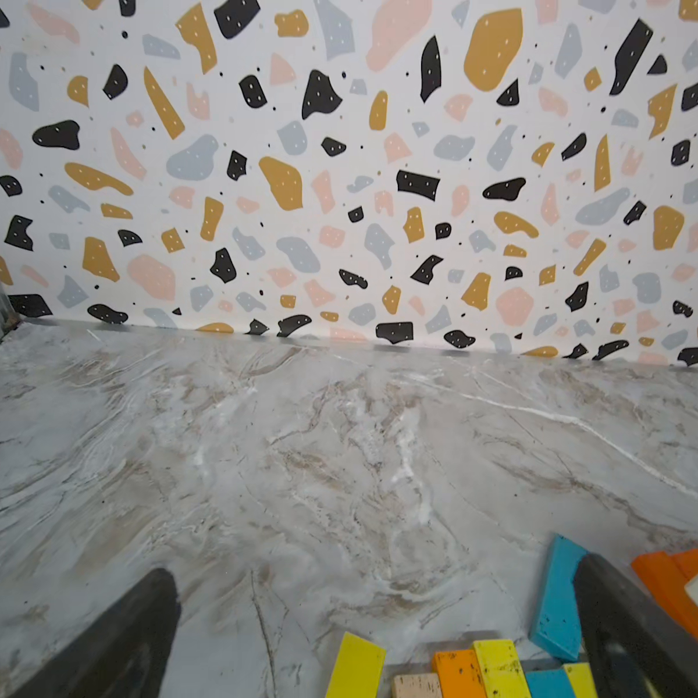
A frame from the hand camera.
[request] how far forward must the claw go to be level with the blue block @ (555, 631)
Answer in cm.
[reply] 11 centimeters
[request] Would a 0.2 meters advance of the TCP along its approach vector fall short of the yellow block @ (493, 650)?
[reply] Nope
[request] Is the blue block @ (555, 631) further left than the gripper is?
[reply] Nope
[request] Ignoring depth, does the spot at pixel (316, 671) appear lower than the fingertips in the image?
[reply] Yep
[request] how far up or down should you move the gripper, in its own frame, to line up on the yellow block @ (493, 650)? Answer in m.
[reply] Down: 0.20 meters
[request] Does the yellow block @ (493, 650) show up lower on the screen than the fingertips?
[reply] Yep
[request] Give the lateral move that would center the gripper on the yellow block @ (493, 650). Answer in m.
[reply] Right: 0.09 meters
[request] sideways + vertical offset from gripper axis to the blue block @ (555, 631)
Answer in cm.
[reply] Right: 14 centimeters, then down: 20 centimeters
